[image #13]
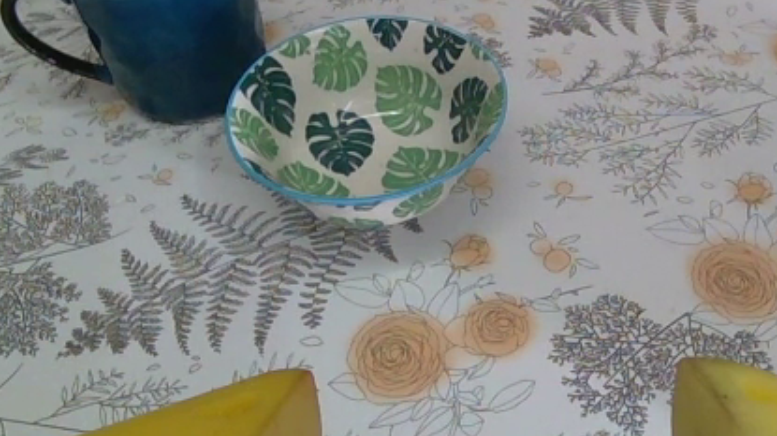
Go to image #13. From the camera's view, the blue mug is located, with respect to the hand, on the left.
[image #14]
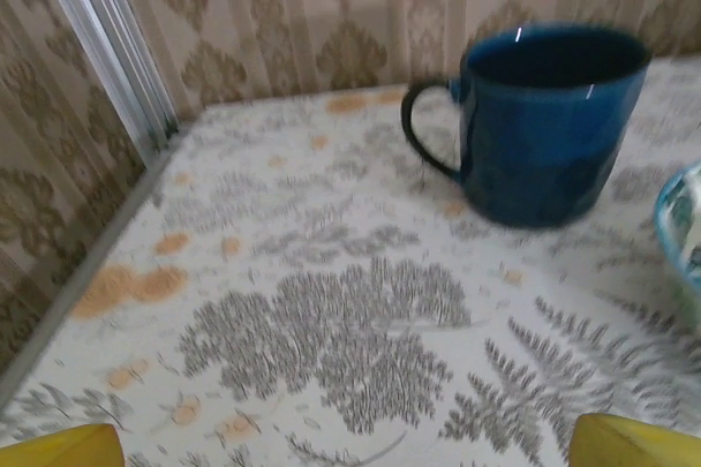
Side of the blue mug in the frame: right.
